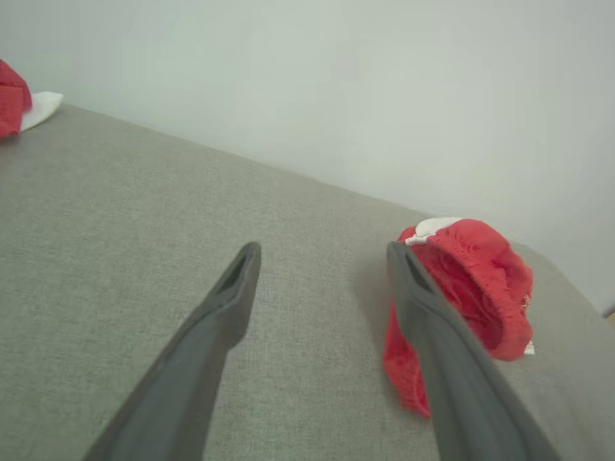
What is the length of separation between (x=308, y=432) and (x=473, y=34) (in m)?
0.63

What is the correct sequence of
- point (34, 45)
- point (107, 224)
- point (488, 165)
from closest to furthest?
1. point (107, 224)
2. point (34, 45)
3. point (488, 165)

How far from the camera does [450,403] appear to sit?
0.196 feet

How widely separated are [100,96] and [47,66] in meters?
0.08

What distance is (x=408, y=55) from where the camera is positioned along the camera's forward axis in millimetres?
529

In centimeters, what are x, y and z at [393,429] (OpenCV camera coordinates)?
(6.2, 14.5, 21.6)

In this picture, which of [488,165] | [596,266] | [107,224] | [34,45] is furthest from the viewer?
[596,266]

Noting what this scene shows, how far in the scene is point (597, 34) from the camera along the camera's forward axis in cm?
53.0

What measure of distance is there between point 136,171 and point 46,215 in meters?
0.10

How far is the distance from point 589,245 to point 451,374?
44.33 inches

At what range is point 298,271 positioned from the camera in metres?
0.29

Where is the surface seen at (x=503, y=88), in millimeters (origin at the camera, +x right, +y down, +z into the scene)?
(372, -271, 577)

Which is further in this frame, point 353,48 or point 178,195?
point 353,48

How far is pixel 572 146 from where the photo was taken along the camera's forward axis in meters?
0.66

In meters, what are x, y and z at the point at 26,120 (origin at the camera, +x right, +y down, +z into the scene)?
(-0.287, -0.113, 0.321)

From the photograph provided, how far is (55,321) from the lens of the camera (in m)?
0.19

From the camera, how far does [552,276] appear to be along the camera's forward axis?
0.55 metres

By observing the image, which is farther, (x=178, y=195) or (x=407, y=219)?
(x=407, y=219)

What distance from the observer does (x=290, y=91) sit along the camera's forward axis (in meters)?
0.55

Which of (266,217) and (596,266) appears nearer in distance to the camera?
(266,217)

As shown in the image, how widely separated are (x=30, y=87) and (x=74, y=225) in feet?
1.42

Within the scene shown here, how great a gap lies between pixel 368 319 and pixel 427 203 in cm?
51.3

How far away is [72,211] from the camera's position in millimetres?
252
